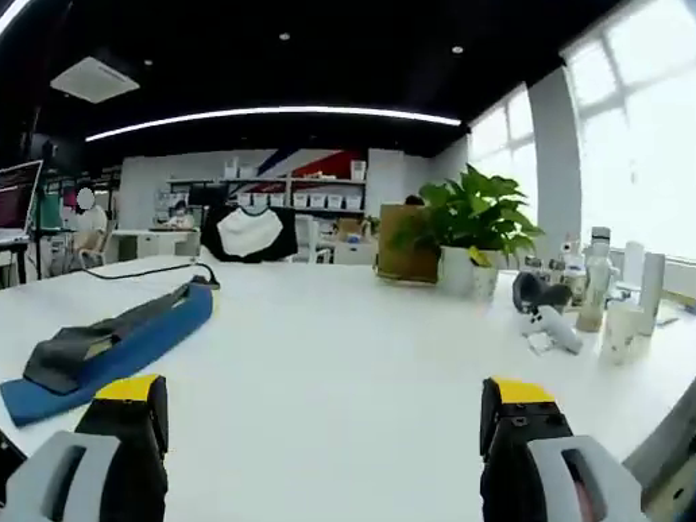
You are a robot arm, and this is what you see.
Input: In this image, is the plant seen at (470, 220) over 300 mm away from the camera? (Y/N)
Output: Y
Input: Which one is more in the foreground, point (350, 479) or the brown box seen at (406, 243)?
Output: Point (350, 479)
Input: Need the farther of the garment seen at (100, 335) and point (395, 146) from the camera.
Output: Point (395, 146)
